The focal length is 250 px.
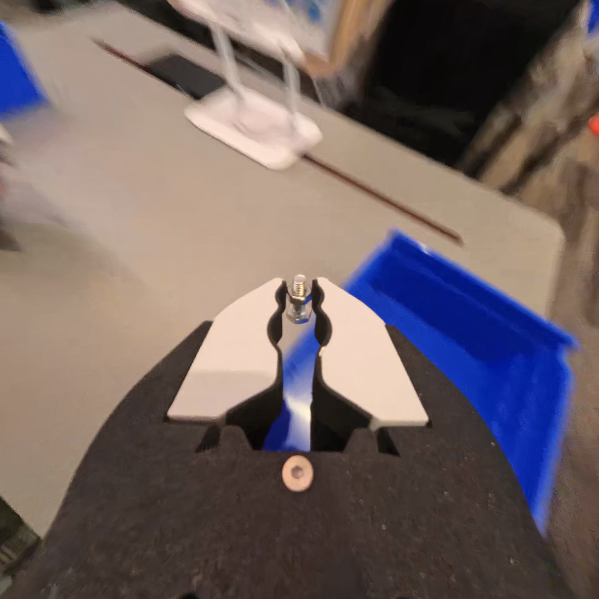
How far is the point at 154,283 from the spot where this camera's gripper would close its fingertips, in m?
0.27

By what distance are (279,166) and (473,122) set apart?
90.2 centimetres

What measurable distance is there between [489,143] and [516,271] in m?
2.08

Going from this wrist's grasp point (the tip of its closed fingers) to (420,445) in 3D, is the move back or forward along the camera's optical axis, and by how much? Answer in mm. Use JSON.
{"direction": "back", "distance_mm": 86}

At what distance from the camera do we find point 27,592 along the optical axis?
0.04 m

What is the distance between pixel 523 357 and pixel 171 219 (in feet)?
1.63

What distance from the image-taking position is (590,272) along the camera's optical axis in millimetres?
1427

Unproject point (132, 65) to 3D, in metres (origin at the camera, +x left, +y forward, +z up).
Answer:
(0.369, 0.554, 0.516)

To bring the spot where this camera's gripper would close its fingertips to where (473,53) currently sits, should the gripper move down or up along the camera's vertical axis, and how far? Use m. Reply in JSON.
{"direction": "up", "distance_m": 0.709}

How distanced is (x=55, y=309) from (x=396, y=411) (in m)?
0.40

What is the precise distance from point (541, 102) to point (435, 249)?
0.83 meters

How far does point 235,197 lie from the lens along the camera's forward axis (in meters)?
0.42

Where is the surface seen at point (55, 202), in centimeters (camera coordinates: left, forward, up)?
(36.3, 37.4, 14.5)

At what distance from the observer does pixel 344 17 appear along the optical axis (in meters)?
0.29

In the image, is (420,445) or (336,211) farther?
(336,211)

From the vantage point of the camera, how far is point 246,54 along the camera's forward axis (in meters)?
2.15

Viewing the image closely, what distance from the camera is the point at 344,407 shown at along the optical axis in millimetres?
67

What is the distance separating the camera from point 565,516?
89.9 centimetres

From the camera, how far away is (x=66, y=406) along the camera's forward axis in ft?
0.87

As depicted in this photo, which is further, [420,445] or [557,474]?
[557,474]

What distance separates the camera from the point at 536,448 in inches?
8.19

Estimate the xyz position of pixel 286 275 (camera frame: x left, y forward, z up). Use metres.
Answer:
(0.019, 0.362, 0.034)

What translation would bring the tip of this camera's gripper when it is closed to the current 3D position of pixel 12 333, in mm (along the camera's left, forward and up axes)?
(330, 145, -49)

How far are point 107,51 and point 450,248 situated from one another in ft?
2.78

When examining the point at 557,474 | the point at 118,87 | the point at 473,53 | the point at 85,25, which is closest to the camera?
the point at 118,87

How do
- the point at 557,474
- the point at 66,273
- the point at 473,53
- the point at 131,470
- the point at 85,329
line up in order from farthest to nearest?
the point at 557,474, the point at 473,53, the point at 66,273, the point at 85,329, the point at 131,470

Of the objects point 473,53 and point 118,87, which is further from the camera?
point 473,53
